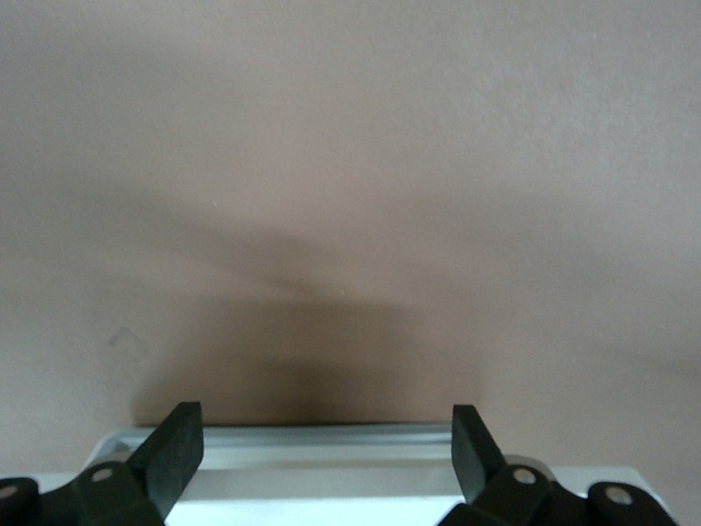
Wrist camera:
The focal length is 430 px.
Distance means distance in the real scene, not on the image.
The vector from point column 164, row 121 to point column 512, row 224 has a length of 21.3 centimeters.
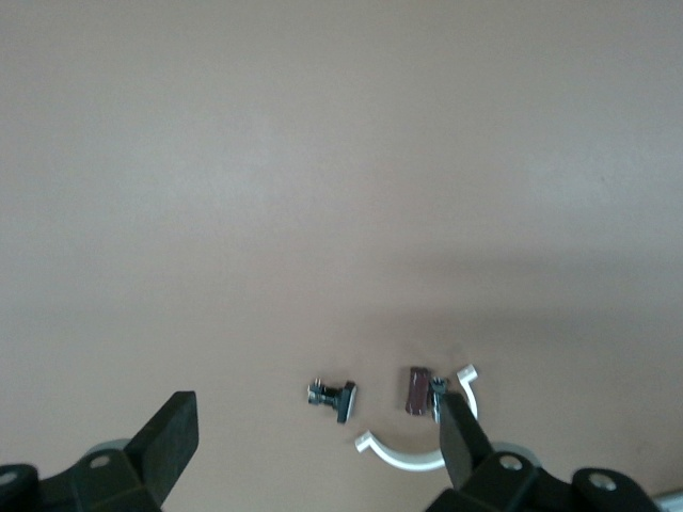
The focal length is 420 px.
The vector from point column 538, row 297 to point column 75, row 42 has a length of 72.1 centimeters.
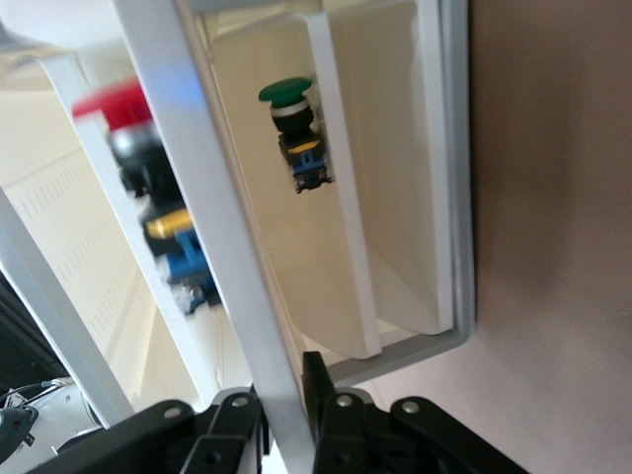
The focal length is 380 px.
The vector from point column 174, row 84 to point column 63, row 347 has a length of 22.5 centimeters.
